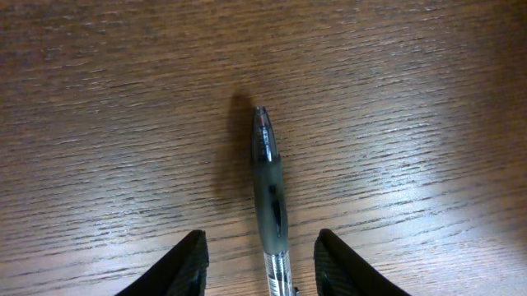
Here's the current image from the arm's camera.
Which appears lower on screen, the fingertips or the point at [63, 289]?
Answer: the point at [63, 289]
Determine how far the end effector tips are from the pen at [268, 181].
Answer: 2.3 cm
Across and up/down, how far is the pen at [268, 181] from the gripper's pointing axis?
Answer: right 0.2 cm, then up 2.3 cm
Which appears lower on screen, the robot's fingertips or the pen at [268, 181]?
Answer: the robot's fingertips
